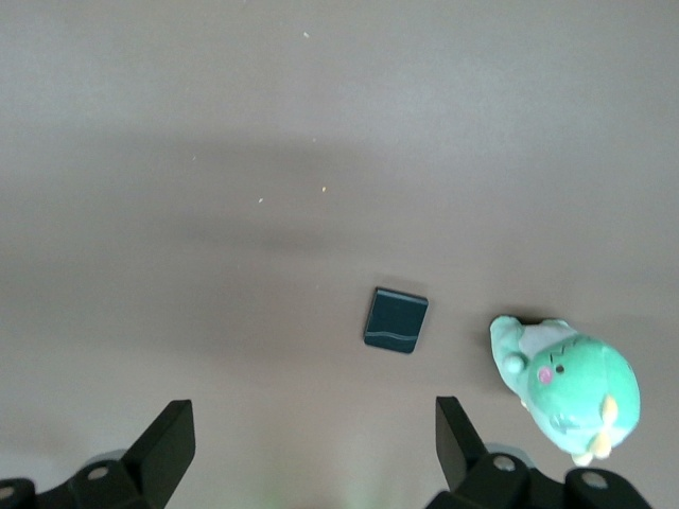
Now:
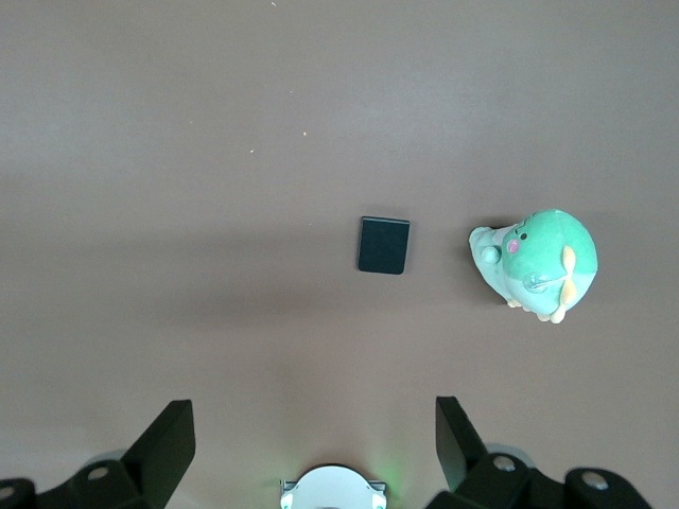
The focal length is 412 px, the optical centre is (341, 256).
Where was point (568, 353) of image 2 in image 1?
hidden
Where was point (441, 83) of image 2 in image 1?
[489, 154]
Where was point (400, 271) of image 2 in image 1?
[409, 351]
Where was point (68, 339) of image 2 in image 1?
[38, 368]
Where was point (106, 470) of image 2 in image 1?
on the gripper
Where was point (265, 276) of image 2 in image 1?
[261, 333]
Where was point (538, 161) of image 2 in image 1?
[582, 255]
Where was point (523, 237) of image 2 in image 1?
[559, 369]
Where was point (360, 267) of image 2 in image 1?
[366, 340]
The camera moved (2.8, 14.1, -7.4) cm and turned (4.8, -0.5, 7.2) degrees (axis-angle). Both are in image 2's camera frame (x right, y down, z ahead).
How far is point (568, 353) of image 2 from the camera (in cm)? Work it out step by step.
Same point in image 1: hidden, so can't triangulate
Depth by eye ≈ 66.0 cm
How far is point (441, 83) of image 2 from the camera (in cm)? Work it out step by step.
Same point in image 1: (489, 154)
Lens distortion: small
Without the rotation = (489, 154) rotated by (-4.8, 0.5, -7.2) degrees = (479, 172)
Shift in y = 172 − 83 = 89 px
Pixels from centre = 172 − 256 = -84 px
Depth = (focal length × move down − pixels from centre × move ahead) ÷ shift = (412 × 14.1 − (-84) × (-7.4)) ÷ 89 = (5809.2 − 621.6) ÷ 89 = 5187.6 ÷ 89 = 58.3 cm
